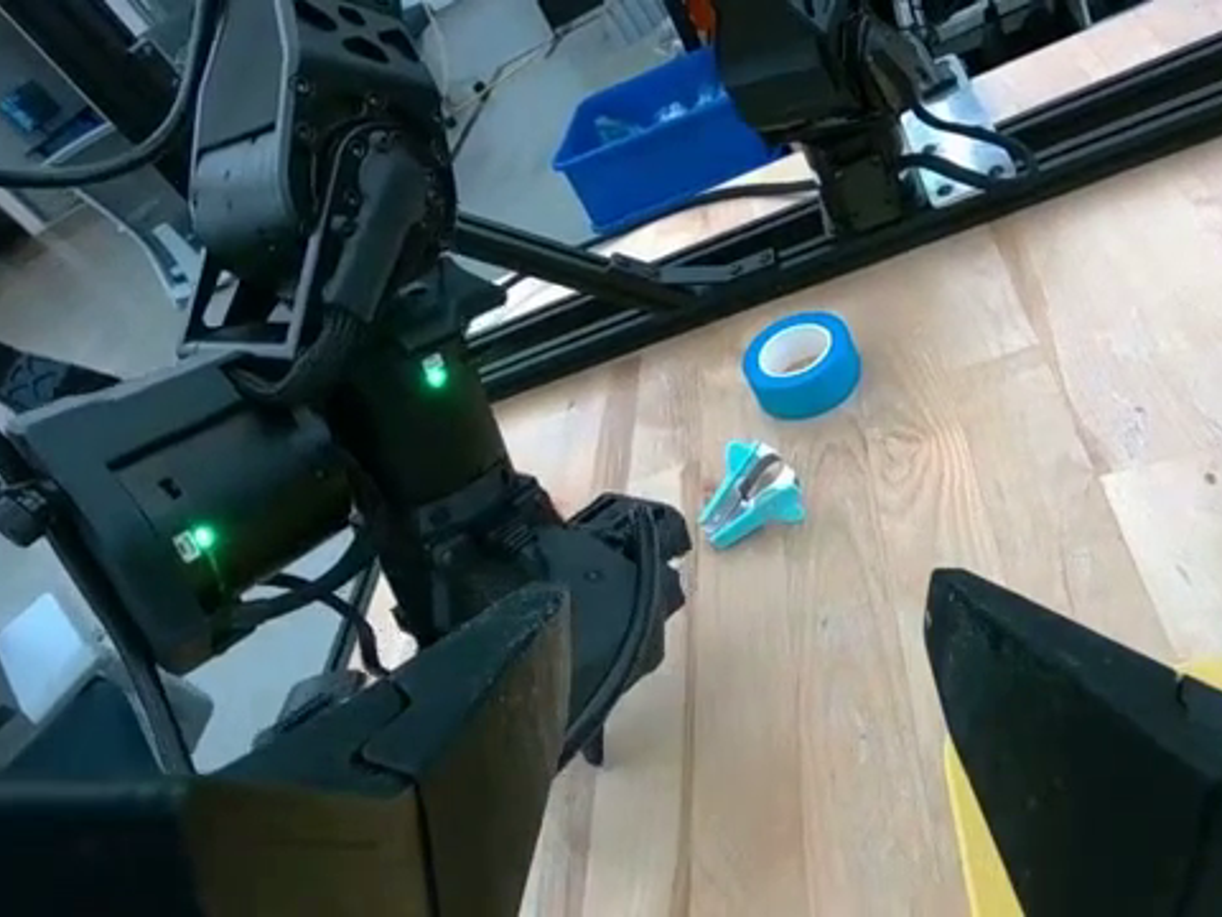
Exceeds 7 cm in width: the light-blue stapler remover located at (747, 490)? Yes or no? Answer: No
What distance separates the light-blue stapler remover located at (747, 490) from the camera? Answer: 41.4 cm
